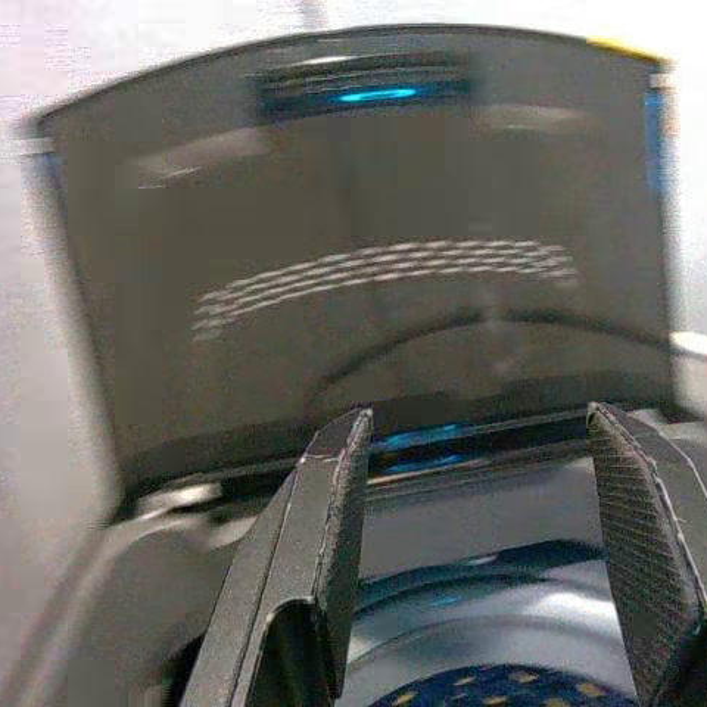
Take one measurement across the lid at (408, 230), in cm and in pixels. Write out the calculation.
True span ≈ 40.4 cm
Edges: (80, 284), (658, 190)
Apparent span = sqrt((658 - 80)^2 + (284 - 190)^2) = 586 px
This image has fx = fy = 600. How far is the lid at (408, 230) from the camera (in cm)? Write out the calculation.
Depth = focal length * true span / apparent span = 600 * 40.4 / 586 = 41.4 cm
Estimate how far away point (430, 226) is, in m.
0.419
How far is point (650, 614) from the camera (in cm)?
7.7
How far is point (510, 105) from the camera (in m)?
0.400
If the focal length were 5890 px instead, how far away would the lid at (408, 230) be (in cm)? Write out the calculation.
Depth = focal length * true span / apparent span = 5890 * 40.4 / 586 = 406.1 cm
